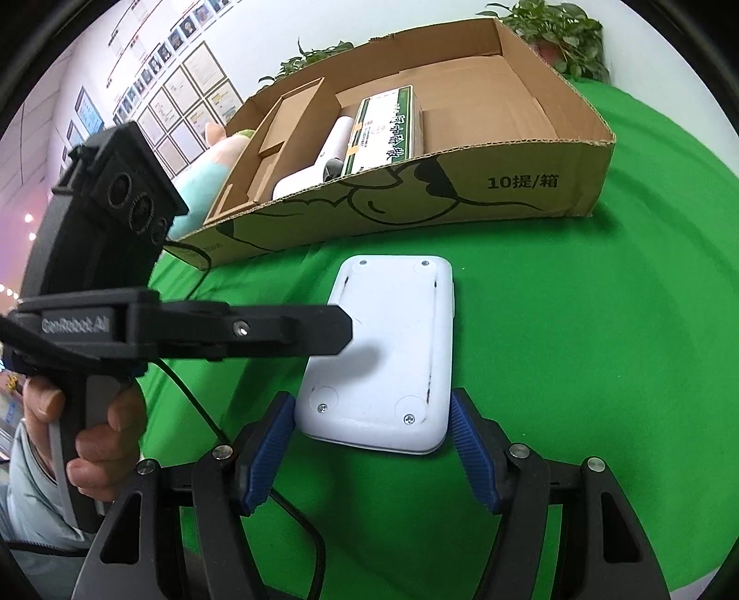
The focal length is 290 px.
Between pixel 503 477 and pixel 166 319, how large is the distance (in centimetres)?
11.4

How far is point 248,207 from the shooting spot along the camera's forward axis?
22.5cm

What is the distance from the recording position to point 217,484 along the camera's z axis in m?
0.06

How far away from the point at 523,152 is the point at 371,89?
1.167 feet

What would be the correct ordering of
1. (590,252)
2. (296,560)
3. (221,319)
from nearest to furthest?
1. (221,319)
2. (296,560)
3. (590,252)

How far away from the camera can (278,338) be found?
0.10 m

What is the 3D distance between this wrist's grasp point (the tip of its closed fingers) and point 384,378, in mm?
12

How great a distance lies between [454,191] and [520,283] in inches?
3.00

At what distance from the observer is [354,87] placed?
36.4 cm

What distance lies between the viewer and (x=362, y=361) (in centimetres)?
13.9

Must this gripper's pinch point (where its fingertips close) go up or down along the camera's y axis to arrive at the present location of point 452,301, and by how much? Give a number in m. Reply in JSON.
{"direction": "up", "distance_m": 0.048}

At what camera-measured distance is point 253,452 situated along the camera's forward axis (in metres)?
0.08

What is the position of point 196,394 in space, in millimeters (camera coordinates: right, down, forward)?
(-154, 64, 212)

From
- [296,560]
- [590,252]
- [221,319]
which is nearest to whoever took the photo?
[221,319]

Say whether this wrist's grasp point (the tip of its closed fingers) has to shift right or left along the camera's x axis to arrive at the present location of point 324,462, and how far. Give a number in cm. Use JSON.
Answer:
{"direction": "left", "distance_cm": 2.7}

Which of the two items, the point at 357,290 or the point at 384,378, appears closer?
the point at 384,378

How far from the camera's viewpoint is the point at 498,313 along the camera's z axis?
0.15 meters

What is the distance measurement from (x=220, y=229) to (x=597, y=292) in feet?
1.03

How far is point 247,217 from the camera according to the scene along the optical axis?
8.83 inches

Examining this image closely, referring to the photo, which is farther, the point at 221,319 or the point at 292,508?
the point at 292,508

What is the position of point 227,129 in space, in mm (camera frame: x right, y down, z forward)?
(-242, -327, 353)

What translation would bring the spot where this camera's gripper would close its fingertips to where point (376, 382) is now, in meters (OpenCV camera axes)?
(0.002, -0.008, 0.003)

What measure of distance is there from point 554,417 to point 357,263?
0.14 m

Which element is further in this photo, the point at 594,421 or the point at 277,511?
the point at 277,511

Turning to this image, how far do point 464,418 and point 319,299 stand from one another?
14.4 cm

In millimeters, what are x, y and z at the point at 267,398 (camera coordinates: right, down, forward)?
(-70, 53, 182)

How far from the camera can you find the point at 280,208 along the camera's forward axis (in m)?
0.21
